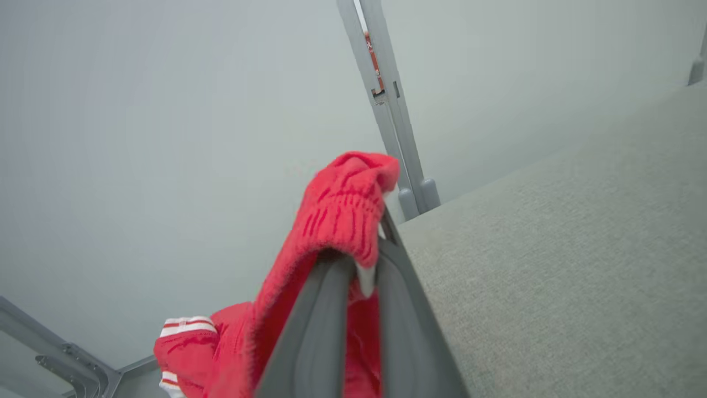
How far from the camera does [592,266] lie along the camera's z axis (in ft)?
0.819

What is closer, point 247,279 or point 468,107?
point 468,107

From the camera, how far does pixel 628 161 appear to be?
351 mm

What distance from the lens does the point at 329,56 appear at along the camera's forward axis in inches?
20.91

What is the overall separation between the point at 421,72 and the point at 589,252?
0.456m

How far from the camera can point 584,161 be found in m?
0.385

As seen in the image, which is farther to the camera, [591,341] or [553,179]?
[553,179]

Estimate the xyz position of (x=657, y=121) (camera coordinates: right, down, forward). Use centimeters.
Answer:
(48.1, -10.9, 40.4)

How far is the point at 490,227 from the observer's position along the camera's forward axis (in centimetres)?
33.6

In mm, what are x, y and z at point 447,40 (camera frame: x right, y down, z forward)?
(195, -315, 560)

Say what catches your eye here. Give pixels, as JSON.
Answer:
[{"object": "red band", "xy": [342, 204]}]

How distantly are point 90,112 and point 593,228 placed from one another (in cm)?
79.8

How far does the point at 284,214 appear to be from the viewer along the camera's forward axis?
0.658 meters

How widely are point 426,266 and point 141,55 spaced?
1.931 ft

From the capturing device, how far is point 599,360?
0.190 meters

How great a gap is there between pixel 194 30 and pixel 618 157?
702 millimetres

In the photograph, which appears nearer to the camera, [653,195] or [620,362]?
[620,362]

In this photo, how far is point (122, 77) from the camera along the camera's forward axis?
0.471m
